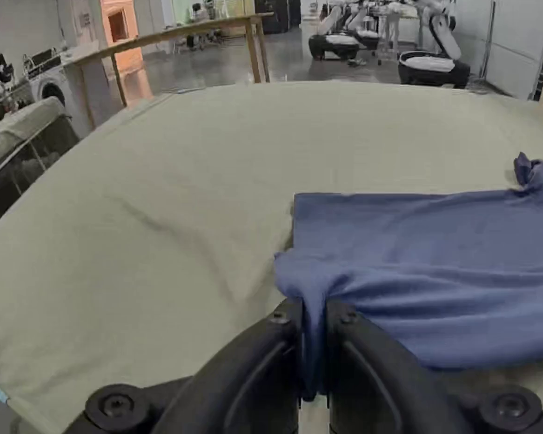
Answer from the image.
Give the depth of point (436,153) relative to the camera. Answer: approximately 48.7cm
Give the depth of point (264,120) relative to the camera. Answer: approximately 69.4cm
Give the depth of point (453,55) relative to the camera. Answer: approximately 178.2cm
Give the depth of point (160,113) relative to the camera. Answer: approximately 86.2cm
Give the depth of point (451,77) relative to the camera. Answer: approximately 181.1cm
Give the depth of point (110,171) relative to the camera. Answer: approximately 58.9cm
